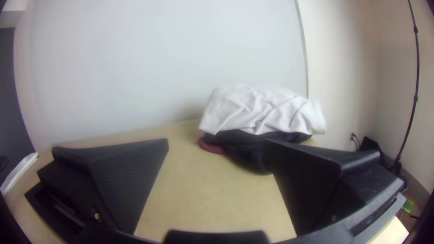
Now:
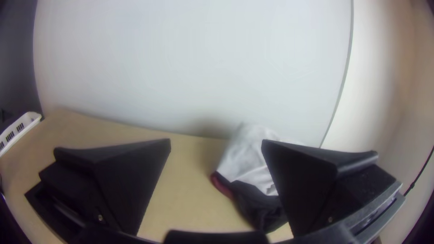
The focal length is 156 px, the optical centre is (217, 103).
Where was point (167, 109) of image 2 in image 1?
[150, 110]
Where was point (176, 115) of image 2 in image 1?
[160, 113]
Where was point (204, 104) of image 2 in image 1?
[181, 94]
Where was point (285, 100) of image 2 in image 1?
[254, 67]
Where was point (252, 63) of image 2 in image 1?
[211, 44]
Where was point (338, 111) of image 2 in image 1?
[311, 64]
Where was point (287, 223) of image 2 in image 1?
hidden
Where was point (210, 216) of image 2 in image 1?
[205, 173]
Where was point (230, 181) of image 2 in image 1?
[214, 134]
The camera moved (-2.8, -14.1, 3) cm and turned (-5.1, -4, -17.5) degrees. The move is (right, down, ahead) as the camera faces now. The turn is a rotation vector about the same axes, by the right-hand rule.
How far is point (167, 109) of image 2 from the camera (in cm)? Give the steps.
Match in image 1: (150, 110)
Lens distortion: too large to triangulate
Depth by eye ≈ 66.2 cm
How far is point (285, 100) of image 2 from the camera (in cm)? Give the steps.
Match in image 1: (254, 67)
Lens distortion: too large to triangulate
Depth by eye ≈ 61.2 cm
